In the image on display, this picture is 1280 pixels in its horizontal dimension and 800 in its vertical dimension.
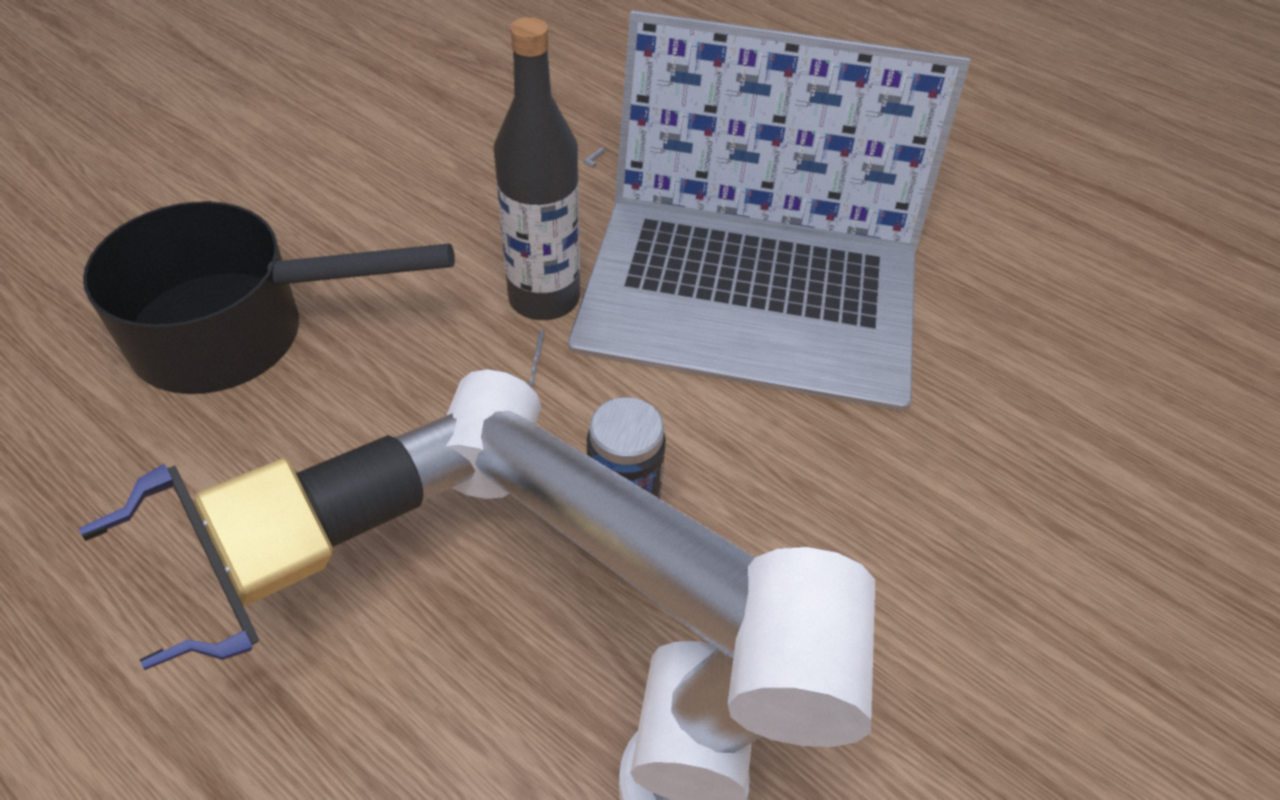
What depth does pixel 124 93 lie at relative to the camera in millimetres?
1197

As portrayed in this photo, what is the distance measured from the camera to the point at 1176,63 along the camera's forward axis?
133.8 centimetres

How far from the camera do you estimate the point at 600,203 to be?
109.6 cm

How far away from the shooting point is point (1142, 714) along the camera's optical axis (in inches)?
28.85

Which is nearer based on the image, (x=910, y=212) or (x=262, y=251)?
(x=262, y=251)

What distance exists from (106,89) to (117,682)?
82.5 cm

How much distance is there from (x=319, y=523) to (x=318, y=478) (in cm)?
3.2

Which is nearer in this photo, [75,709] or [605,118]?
[75,709]

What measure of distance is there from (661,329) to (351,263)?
304 mm

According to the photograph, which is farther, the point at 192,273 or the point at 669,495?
the point at 192,273

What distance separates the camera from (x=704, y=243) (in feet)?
3.410

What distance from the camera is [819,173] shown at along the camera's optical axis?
1016 mm

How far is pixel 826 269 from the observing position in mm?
1022

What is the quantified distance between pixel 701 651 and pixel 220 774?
14.63 inches

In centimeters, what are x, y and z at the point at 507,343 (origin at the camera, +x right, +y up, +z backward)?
(-13.3, 5.7, -95.2)

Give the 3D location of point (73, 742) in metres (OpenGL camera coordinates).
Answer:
(-0.412, -0.249, -0.689)

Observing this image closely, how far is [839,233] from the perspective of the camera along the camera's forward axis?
3.445ft

